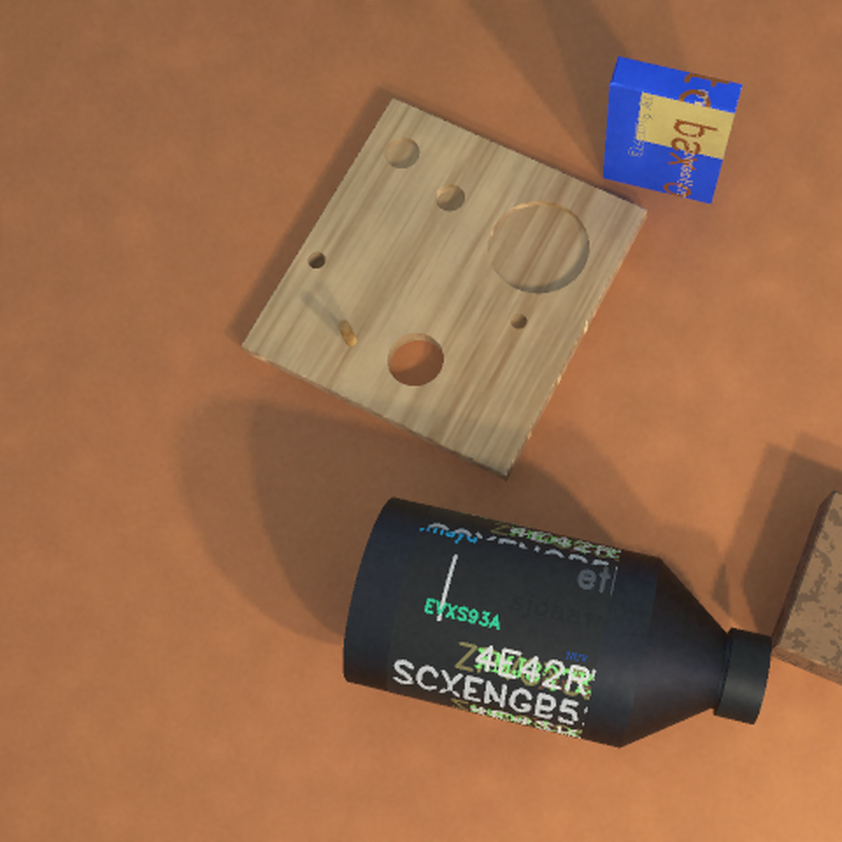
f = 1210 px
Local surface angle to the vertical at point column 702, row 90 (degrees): 90
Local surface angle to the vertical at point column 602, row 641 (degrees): 84
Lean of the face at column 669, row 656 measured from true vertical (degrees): 54
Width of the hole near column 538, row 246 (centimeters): 4
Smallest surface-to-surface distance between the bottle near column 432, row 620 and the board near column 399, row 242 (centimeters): 3
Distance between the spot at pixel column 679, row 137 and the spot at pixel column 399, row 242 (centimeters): 12
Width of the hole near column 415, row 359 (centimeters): 2
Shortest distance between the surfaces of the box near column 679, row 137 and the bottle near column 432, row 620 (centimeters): 15
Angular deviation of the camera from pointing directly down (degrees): 18
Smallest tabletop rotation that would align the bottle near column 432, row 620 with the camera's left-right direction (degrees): 15
